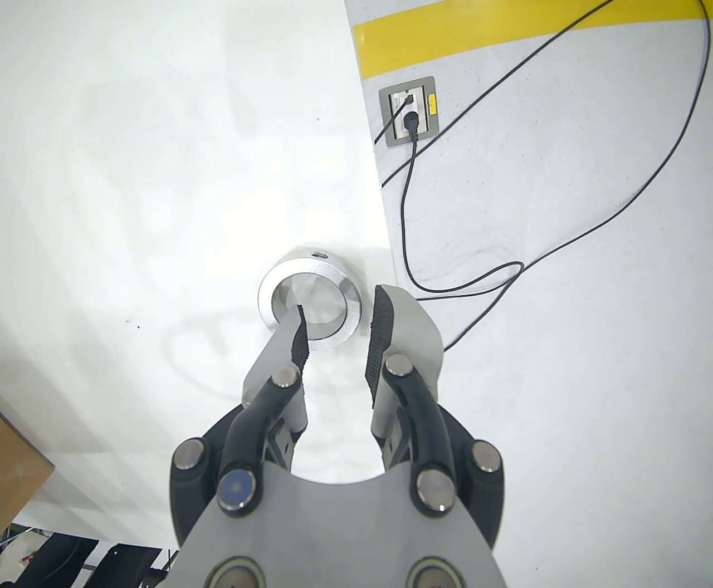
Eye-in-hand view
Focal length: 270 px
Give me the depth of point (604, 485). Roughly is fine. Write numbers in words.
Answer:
one hundred nine centimetres
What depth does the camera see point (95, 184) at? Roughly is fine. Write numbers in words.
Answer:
eleven centimetres
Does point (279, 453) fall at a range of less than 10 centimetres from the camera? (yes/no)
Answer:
yes
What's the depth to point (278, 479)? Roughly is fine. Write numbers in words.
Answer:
six centimetres
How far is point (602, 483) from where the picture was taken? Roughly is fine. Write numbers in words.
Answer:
one hundred eight centimetres
